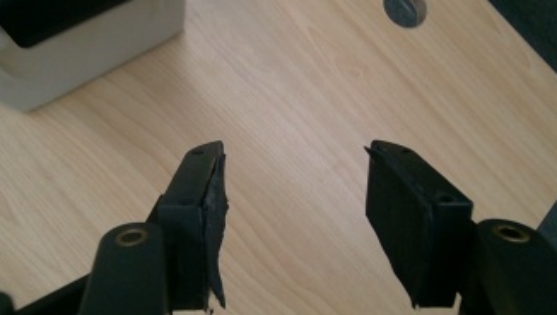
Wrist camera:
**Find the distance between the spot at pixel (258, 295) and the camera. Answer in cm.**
30.5 centimetres

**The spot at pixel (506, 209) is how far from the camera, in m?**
0.373 metres

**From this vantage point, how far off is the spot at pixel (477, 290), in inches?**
2.7 inches

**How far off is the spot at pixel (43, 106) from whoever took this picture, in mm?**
285 millimetres

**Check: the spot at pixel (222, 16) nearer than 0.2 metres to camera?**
no

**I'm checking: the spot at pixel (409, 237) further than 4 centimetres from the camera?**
yes

